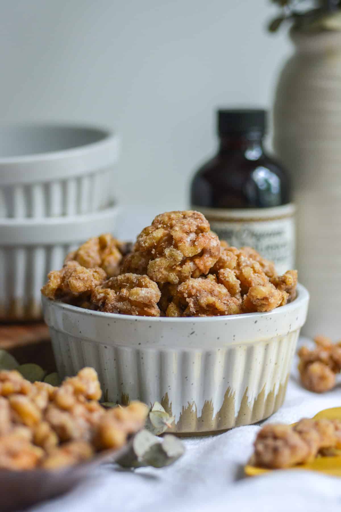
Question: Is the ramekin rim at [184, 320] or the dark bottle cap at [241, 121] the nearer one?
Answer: ramekin rim

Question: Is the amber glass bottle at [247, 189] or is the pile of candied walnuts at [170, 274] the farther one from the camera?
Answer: amber glass bottle

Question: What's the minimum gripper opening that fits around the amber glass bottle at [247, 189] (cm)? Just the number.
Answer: 4.8

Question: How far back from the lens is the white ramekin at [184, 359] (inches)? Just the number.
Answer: 12.5

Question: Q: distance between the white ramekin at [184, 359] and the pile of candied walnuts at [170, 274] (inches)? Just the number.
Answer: 1.2

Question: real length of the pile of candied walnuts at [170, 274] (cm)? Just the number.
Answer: 8.8

